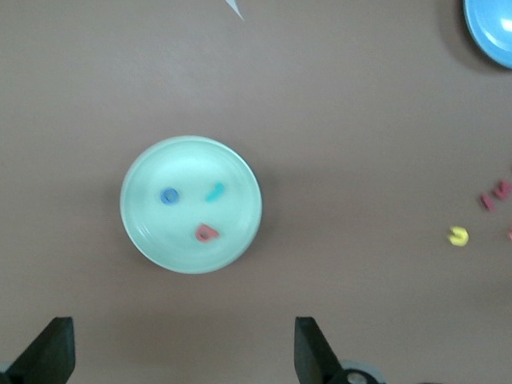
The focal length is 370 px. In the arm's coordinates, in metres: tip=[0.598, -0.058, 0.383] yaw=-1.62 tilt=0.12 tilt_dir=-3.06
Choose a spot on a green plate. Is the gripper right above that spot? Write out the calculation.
Green plate: pixel (192, 238)
Going straight down, the gripper lands at: (197, 171)
Error right in the picture ≈ -0.010 m
Error up in the picture ≈ -0.101 m
Picture right, in the arm's axes = (cos(yaw), sin(yaw)) = (cos(-1.62), sin(-1.62)) = (-0.049, -0.999)
Picture up, in the arm's axes = (-sin(yaw), cos(yaw)) = (0.999, -0.049)
Move = error right × picture right + error up × picture up = -0.010 × (-0.049, -0.999) + (-0.101) × (0.999, -0.049) = (-0.100, 0.015) m
New position = tip + move = (0.598, -0.058) + (-0.100, 0.015) = (0.498, -0.043) m
Length of the move = √((-0.100)² + 0.015²) = 0.101 m
Lined up (within 0.02 m)? 0.101 ≥ 0.02, so no
